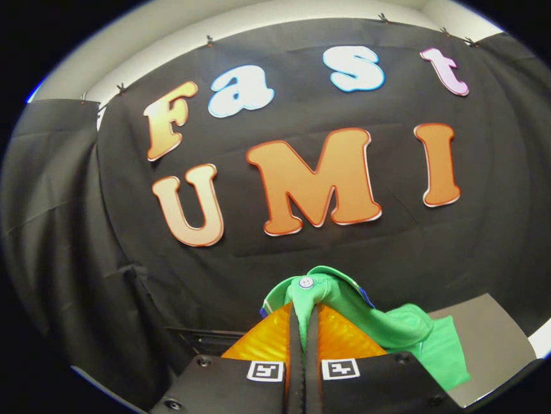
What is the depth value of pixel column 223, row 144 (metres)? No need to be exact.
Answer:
0.63 m
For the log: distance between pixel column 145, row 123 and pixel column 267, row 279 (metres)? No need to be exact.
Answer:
0.89 m
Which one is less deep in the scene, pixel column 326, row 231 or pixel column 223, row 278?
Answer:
pixel column 326, row 231
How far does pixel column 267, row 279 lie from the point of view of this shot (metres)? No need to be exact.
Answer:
0.70 m
